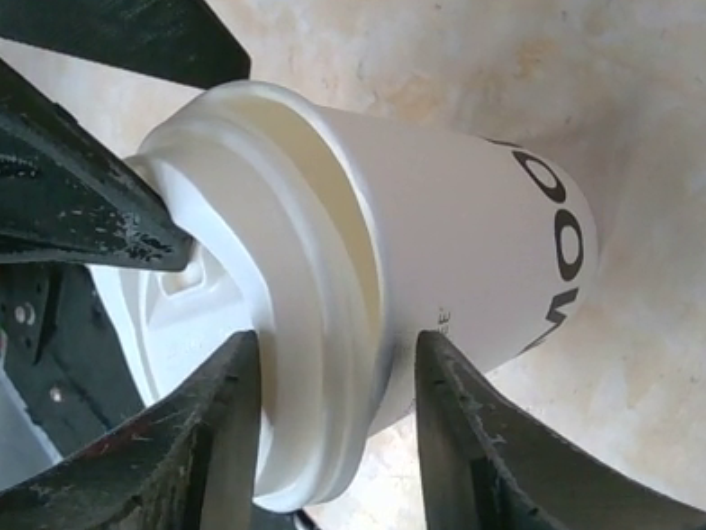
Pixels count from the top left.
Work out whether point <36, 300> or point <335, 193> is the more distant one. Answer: point <36, 300>
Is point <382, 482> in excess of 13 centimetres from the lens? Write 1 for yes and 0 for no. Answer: 1
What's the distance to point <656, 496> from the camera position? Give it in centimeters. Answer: 7.6 centimetres
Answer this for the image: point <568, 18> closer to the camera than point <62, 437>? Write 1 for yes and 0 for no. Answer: 1
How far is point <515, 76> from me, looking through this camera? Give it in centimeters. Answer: 24.1 centimetres
